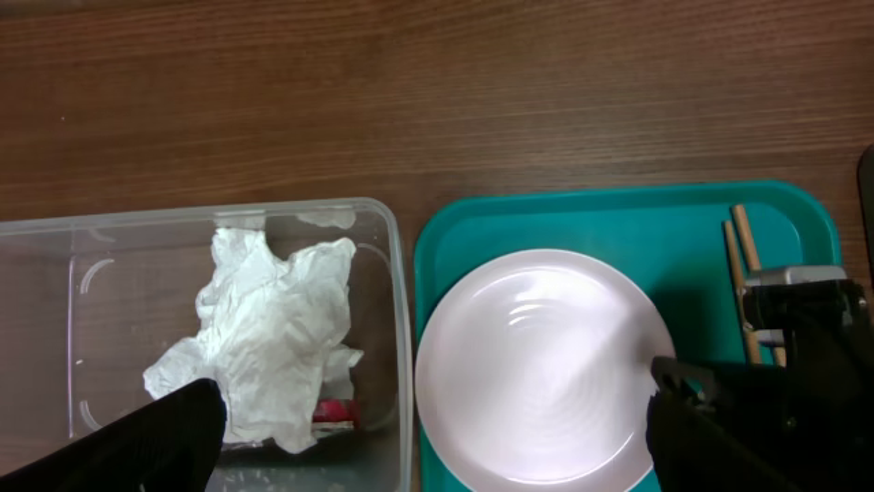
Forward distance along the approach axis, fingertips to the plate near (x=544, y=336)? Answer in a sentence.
Only counting the approach direction, the plate near (x=544, y=336) is forward of the fingertip plane by 20.3 cm.
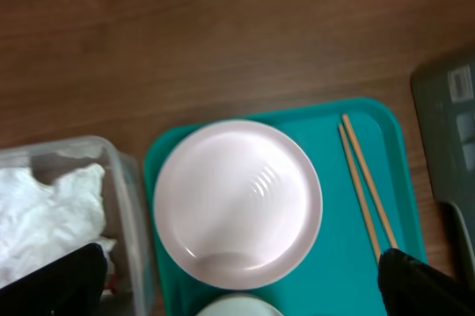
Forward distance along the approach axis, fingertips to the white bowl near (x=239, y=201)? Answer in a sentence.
Only counting the approach direction, the white bowl near (x=239, y=201) is forward of the fingertip plane by 21.0 cm.
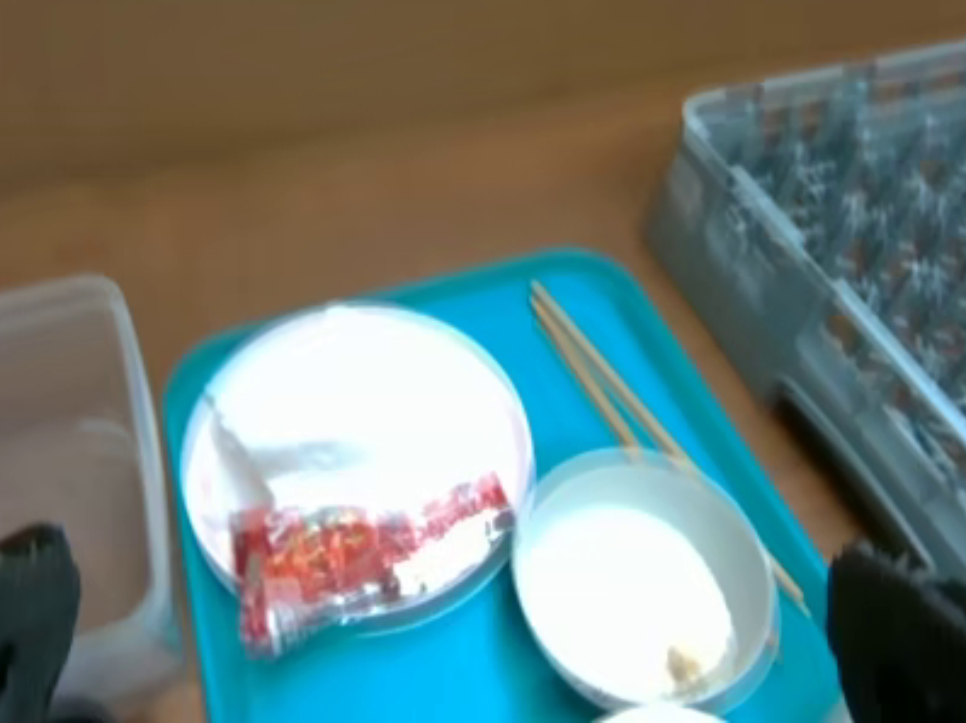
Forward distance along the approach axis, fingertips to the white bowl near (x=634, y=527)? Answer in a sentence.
Only counting the approach direction, the white bowl near (x=634, y=527) is forward of the fingertip plane by 23.9 cm.
